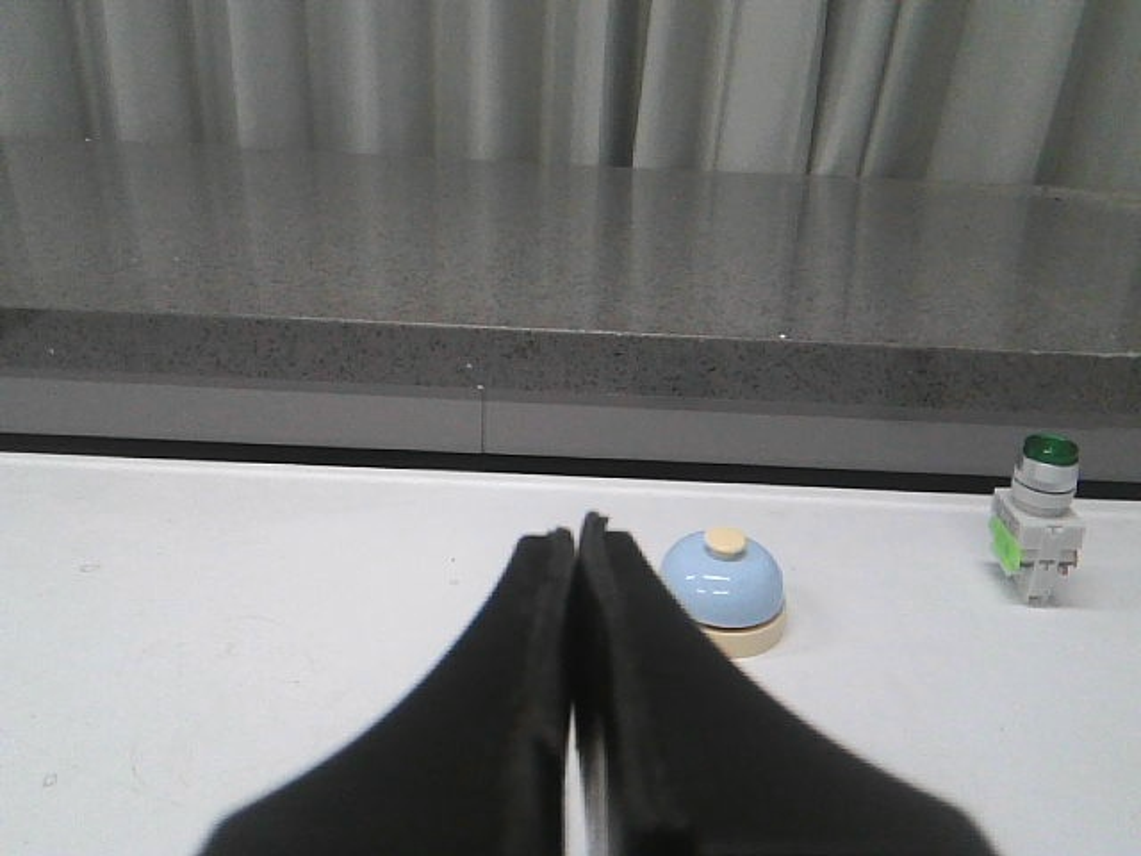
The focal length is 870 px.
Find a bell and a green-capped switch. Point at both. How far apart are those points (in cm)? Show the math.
Bell: at (726, 585), depth ≈ 39.5 cm
Green-capped switch: at (1034, 521), depth ≈ 42.1 cm
Difference in the image plane ≈ 15.4 cm
Depth difference = 42.1 - 39.5 = 2.6 cm
Distance = sqrt(difference in the image plane^2 + depth difference^2) = sqrt(15.4^2 + 2.6^2) = 15.6 cm
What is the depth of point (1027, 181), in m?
1.115
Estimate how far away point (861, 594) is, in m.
0.443
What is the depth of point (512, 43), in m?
1.073
